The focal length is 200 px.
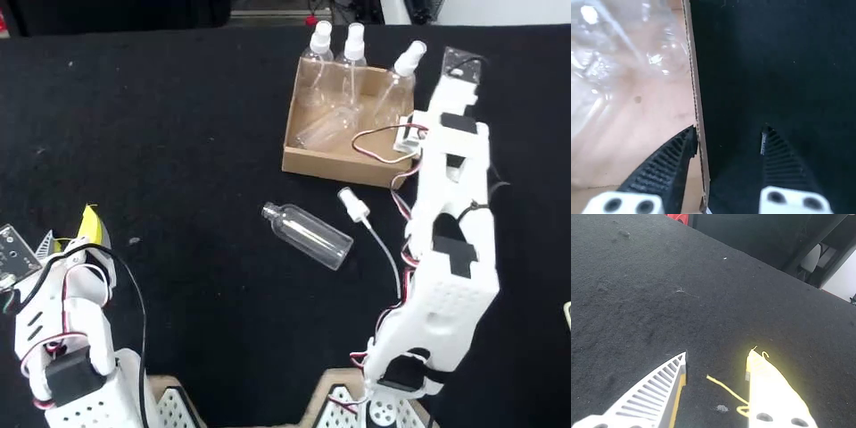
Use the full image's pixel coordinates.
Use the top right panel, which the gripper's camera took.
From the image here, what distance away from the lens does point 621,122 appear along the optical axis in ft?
0.540

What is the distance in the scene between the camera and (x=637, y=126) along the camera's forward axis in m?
0.163

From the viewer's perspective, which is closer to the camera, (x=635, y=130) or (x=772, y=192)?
(x=772, y=192)

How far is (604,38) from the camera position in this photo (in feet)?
0.535

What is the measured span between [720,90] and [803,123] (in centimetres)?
6.9

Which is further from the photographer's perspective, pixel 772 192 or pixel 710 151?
pixel 710 151

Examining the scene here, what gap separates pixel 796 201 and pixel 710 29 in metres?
0.132

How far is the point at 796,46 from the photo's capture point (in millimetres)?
157

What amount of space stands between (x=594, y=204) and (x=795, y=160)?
0.284 ft

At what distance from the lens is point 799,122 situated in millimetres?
156

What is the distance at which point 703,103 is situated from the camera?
0.525 feet

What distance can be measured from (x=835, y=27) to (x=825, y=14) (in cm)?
1.3

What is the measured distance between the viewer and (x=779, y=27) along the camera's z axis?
158mm

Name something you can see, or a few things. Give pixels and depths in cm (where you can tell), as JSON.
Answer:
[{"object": "box floor", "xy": [638, 134], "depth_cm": 16.3}, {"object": "box wall", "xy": [696, 107]}]

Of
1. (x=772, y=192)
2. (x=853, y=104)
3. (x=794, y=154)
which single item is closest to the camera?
(x=772, y=192)

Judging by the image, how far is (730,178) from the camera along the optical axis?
0.521ft

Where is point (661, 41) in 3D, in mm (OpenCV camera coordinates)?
(-39, -50, 161)

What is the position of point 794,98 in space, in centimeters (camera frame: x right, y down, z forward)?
(6.5, -0.4, 15.7)
